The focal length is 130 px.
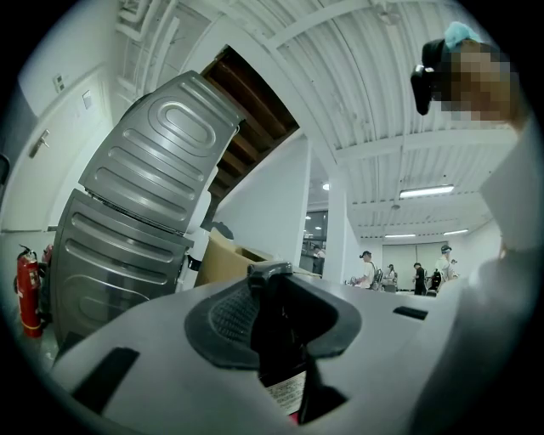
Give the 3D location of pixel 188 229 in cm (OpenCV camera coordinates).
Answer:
(-36.4, 7.9, 51.3)

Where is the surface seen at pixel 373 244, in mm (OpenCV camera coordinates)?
(3925, 1217, 3996)

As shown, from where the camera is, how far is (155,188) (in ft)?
1.258

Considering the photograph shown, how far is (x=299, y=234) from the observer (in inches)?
42.24

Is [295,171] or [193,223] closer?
[193,223]

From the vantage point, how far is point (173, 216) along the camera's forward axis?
437mm

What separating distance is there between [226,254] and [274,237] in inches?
26.74

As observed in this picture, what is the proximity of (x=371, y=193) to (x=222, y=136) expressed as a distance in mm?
3183

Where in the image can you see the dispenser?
(280, 339)

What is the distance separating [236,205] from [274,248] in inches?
41.24

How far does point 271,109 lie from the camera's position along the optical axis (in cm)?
129.2

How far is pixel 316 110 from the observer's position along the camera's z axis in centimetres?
123.9

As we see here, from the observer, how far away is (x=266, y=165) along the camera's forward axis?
1858mm

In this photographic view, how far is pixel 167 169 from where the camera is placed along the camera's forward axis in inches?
16.38

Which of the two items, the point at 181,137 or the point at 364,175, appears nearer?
the point at 181,137

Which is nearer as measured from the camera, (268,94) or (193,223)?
(193,223)

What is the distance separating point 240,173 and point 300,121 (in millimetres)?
1057

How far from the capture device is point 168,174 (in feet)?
1.385
